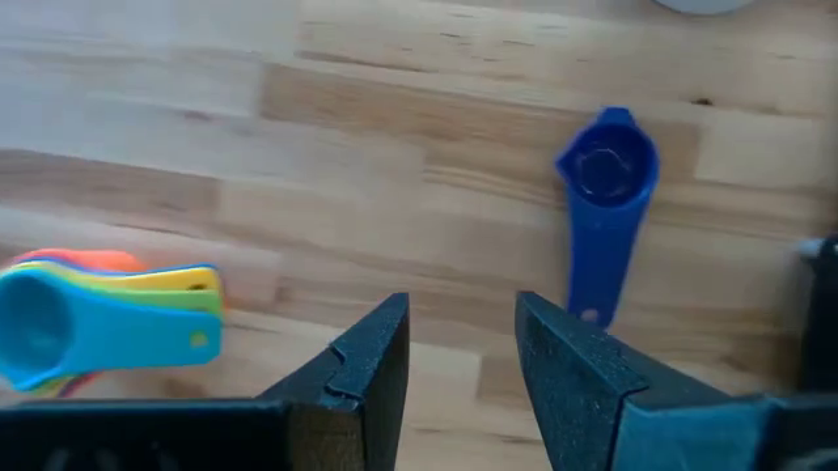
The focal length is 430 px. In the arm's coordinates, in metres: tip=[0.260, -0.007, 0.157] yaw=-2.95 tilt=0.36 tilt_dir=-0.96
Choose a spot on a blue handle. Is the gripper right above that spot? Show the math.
Blue handle: at (606, 164)
Where the gripper would land: (482, 256)
Offset right in the picture: about 0.074 m
Offset up in the picture: about 0.058 m
Picture right, in the arm's axes = (cos(yaw), sin(yaw)) = (cos(-2.95), sin(-2.95)) = (-0.982, -0.190)
Picture up, in the arm's axes = (-sin(yaw), cos(yaw)) = (0.190, -0.982)
Move = offset right * picture right + offset up * picture up = 0.074 * (-0.982, -0.190) + 0.058 * (0.190, -0.982) = (-0.062, -0.071) m
Goal = tip + move = (0.260, -0.007) + (-0.062, -0.071) = (0.198, -0.078) m
Distance to move = sqrt((-0.062)^2 + (-0.071)^2) = 0.094 m
Lined up (within 0.02 m)? 0.094 >= 0.02, so no
